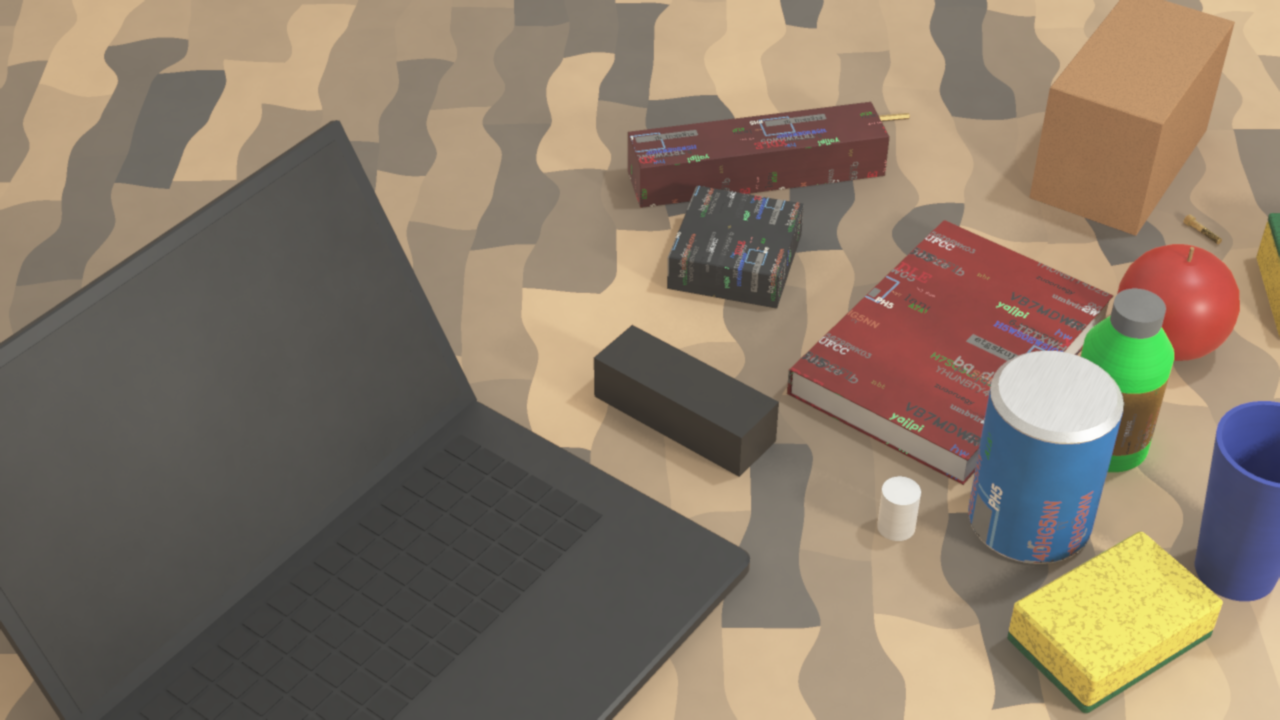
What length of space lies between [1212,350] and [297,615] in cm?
60.2

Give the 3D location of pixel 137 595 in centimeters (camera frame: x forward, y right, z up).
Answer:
(100.6, -27.4, -12.8)

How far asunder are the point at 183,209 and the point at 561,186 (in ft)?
0.90

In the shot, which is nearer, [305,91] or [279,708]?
[279,708]

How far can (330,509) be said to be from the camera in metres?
1.10

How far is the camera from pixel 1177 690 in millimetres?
1023

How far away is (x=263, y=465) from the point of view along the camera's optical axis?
1.06 meters

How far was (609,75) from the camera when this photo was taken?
145.5 cm

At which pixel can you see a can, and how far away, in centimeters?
(1044,456), 102.4 centimeters

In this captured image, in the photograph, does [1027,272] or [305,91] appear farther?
[305,91]

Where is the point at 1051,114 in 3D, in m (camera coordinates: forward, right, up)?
(1.289, 0.287, 0.171)

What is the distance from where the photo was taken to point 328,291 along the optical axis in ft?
3.58

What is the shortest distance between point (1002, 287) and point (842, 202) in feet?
0.51

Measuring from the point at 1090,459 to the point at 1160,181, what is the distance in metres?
0.36

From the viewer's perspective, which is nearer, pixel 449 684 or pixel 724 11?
pixel 449 684

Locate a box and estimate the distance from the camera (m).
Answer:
(735, 246), 1.256 m

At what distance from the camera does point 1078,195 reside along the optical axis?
1317mm

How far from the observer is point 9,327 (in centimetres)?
123.8

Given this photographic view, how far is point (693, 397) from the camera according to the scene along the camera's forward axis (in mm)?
1142
